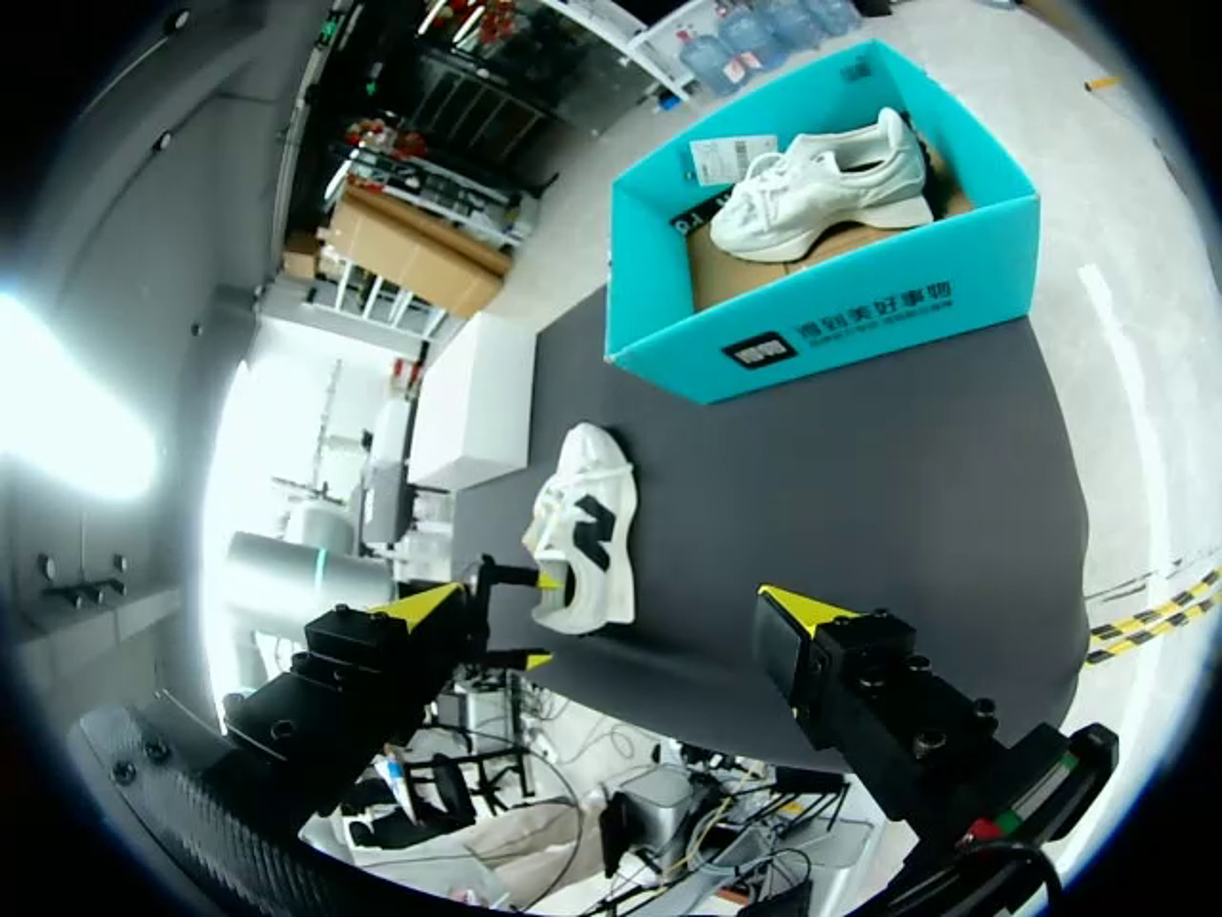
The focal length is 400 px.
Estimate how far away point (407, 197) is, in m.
2.552
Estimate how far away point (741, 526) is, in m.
0.409
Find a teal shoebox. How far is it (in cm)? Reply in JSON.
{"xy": [757, 325], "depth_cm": 30.2}
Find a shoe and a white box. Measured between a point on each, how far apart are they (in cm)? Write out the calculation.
Shoe: at (575, 539), depth ≈ 47.9 cm
White box: at (472, 411), depth ≈ 70.4 cm
Gap in the image plane ≈ 27.5 cm
Depth gap = 70.4 - 47.9 = 22.5 cm
Total distance = √(gap in the image plane² + depth gap²) = √(27.5² + 22.5²) = 35.5 cm
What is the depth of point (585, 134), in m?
2.918
